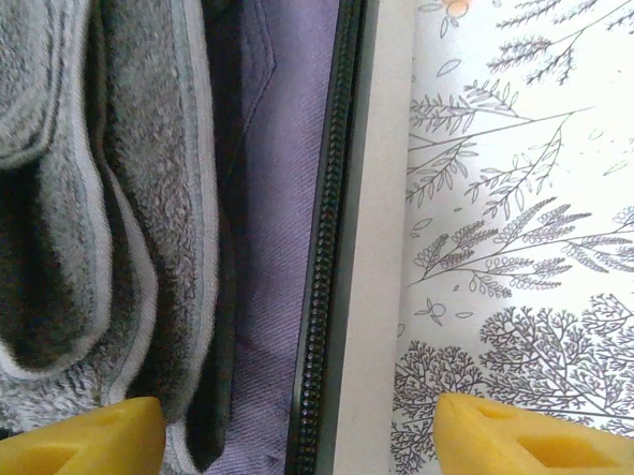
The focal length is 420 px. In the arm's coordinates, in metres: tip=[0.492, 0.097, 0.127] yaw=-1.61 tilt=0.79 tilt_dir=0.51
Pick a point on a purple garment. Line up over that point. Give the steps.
Purple garment: at (275, 269)
Going straight down, the gripper lands at: (299, 416)
Offset right in the image ≈ -0.019 m
Offset up in the image ≈ 0.039 m
Image right, in the arm's axes = (cos(yaw), sin(yaw)) = (cos(-1.61), sin(-1.61)) = (-0.039, -0.999)
Image up, in the arm's axes = (-sin(yaw), cos(yaw)) = (0.999, -0.039)
Move = offset right · image right + offset up · image up = -0.019 · (-0.039, -0.999) + 0.039 · (0.999, -0.039) = (0.040, 0.017) m
Goal = tip + move = (0.492, 0.097) + (0.040, 0.017) = (0.532, 0.114) m
Distance to move = √(0.040² + 0.017²) = 0.043 m
Lined up before the move (within 0.02 m)? 0.043 ≥ 0.02, so no
